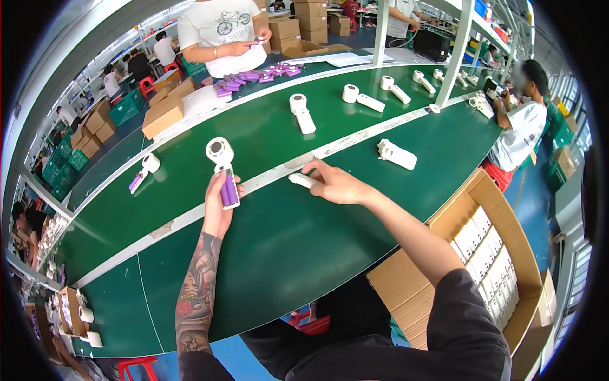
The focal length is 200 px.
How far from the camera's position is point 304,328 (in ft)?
1.786

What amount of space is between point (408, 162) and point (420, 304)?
381mm

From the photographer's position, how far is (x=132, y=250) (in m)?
0.407

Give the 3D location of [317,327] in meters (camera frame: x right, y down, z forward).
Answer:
(0.059, 0.437, 0.534)

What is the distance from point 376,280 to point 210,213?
415 millimetres

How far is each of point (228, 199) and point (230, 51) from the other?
685 millimetres

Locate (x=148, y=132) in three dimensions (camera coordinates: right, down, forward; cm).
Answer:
(-66.3, -27.5, 63.9)

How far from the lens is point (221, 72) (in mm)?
804

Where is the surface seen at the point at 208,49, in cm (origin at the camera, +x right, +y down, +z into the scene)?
(-40.2, -64.5, 61.8)

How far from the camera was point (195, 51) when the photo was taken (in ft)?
1.989

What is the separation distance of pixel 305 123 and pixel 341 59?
0.645 meters

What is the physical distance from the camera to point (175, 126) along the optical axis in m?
0.678

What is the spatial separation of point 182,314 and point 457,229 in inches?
33.22

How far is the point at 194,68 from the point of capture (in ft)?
9.081

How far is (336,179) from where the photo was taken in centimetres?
35.8

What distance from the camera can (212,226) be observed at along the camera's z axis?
0.375 m

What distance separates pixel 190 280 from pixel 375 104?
2.547 feet

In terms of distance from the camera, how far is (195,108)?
28.19 inches
